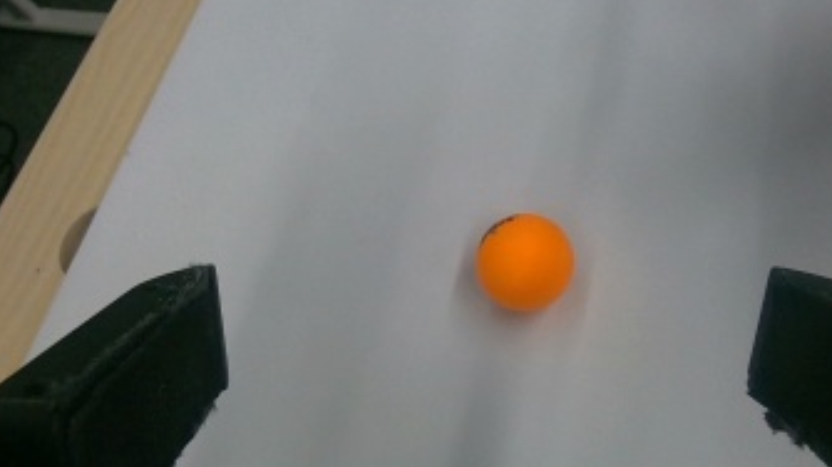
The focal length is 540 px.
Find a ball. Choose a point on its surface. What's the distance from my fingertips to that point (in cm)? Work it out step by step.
Where the fingertips would meet: at (485, 284), depth ≈ 11.4 cm
Ball: at (527, 259), depth ≈ 20.8 cm
Ahead = object depth - fingertip depth = 20.8 - 11.4 = 9.4 cm
Right of the fingertips ≈ 2.4 cm
Down from the fingertips ≈ -0.3 cm
Straight-line distance = √(ahead² + right² + down²) = √(9.4² + 2.4² + (-0.3)²) = 9.7 cm
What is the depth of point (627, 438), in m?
0.214
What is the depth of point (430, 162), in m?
0.274
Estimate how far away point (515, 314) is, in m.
0.239
